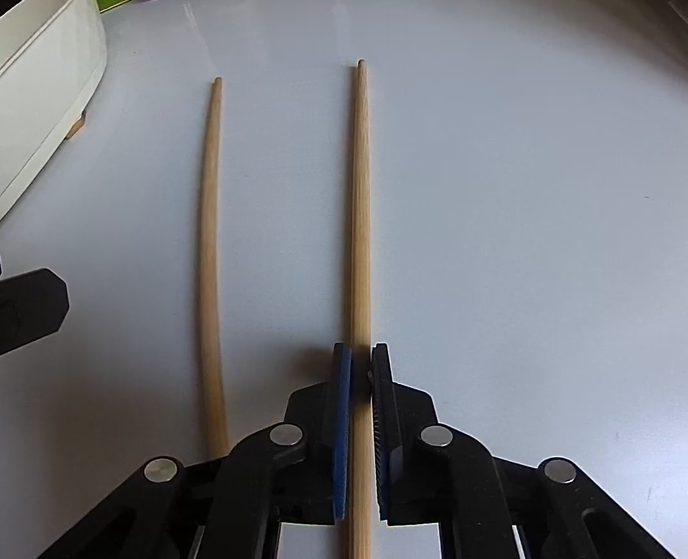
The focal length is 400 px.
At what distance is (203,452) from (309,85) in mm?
182

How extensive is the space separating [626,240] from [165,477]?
18.1cm

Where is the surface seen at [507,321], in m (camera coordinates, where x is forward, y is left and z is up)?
(0.132, -0.058, -0.015)

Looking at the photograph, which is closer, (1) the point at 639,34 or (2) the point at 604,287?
(2) the point at 604,287

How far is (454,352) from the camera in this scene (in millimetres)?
129

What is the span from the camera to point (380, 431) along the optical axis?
86 millimetres

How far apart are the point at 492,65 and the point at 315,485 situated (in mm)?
220

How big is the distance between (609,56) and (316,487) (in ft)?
0.96

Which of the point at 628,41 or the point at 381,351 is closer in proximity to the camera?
the point at 381,351

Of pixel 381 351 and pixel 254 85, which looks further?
pixel 254 85

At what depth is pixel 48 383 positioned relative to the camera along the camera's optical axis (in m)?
0.14

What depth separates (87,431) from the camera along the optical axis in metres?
0.13

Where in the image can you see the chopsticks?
(360, 215)

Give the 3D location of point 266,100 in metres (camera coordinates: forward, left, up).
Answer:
(0.193, 0.042, 0.094)

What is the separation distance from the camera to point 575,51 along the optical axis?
0.19 m

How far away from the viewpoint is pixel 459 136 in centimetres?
16.9

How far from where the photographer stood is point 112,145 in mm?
196

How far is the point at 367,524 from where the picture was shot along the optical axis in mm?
109
